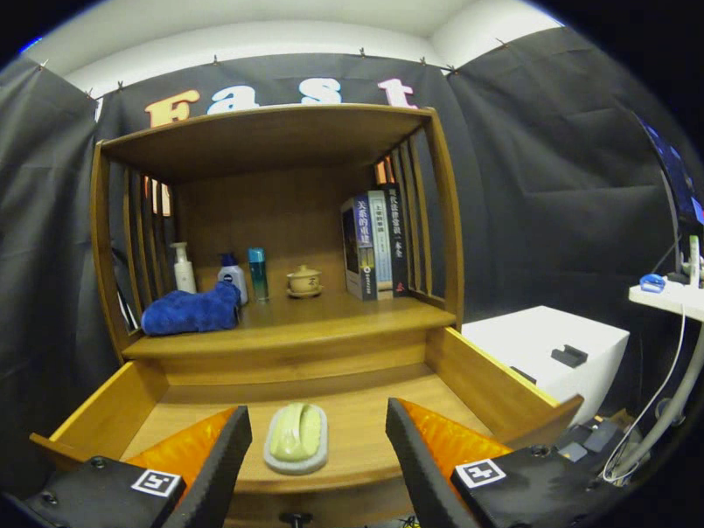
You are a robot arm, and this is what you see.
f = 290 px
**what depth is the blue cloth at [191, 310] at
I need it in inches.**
16.1 in

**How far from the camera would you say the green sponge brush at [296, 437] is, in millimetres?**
268 mm

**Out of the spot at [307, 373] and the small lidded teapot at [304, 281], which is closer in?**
The spot at [307, 373]

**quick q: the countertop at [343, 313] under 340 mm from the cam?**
No

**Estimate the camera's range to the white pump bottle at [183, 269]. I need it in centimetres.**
57.9 cm

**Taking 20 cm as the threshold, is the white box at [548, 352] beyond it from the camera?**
Yes

